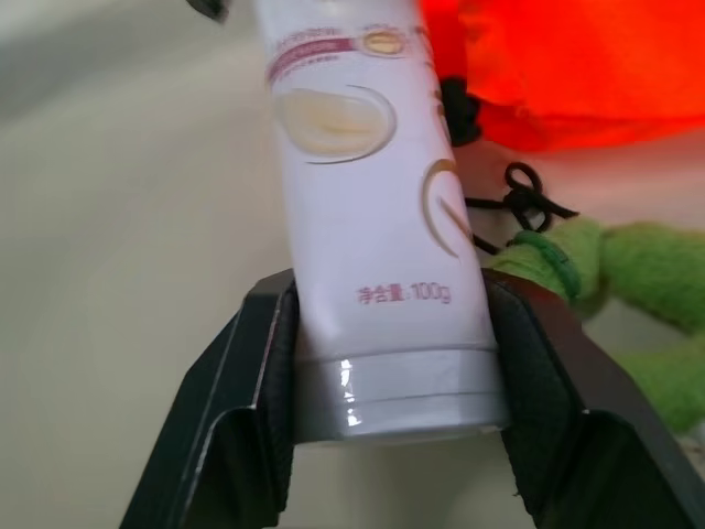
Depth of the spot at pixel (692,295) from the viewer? 10.1 cm
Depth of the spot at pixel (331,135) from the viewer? 9.4 cm
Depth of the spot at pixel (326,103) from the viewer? 9.8 cm
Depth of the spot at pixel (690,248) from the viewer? 10.2 cm
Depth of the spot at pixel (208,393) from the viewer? 6.1 cm
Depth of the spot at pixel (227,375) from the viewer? 6.2 cm
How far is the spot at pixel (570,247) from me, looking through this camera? 11.2 cm
